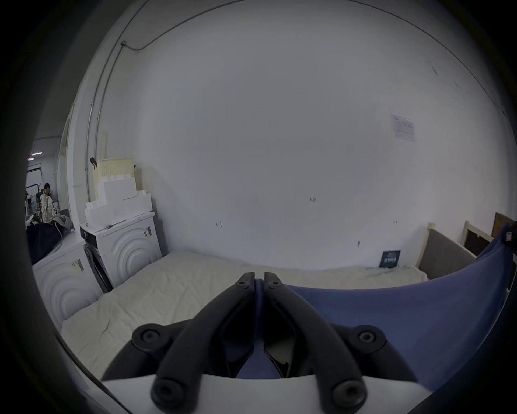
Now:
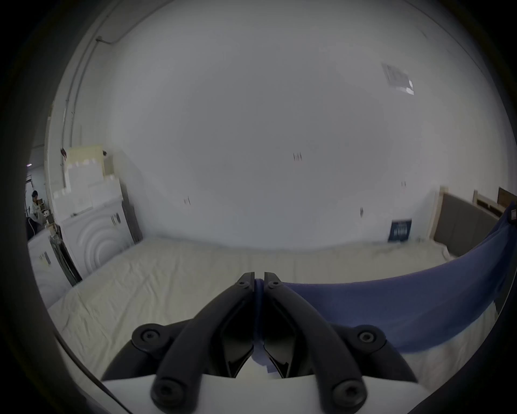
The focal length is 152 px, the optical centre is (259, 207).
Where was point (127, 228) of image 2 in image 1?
[157, 242]
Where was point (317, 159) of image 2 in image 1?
[328, 203]
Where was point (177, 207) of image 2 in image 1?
[208, 228]
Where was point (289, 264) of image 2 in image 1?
[301, 281]
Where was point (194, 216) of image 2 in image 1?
[224, 237]
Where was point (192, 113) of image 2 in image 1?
[229, 152]
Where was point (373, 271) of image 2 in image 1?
[361, 289]
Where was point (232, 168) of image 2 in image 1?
[262, 204]
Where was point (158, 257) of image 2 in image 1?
[193, 270]
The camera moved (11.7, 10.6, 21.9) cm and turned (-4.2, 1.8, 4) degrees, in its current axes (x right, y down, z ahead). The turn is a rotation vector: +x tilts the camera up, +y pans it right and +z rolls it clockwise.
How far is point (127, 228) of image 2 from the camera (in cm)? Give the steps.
Same point in image 1: (157, 242)
Lens distortion: too large to triangulate
Depth ≈ 89.4 cm
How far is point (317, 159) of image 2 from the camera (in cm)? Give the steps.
Same point in image 1: (328, 203)
Lens distortion: too large to triangulate
Depth ≈ 65.0 cm
